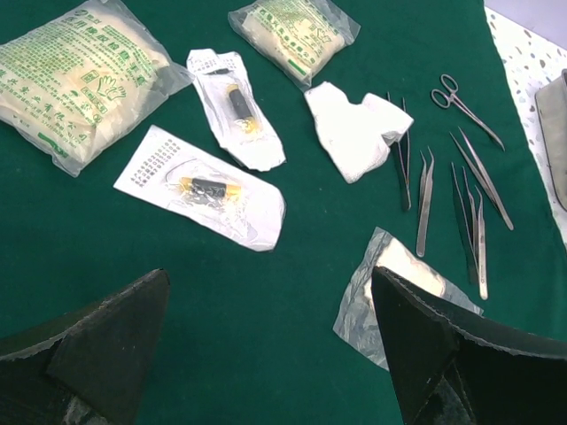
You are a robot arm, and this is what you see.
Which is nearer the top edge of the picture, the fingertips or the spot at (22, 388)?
the fingertips
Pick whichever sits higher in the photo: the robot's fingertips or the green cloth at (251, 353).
the robot's fingertips
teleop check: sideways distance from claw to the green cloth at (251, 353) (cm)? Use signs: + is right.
-1.6
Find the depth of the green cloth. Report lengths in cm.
22.2
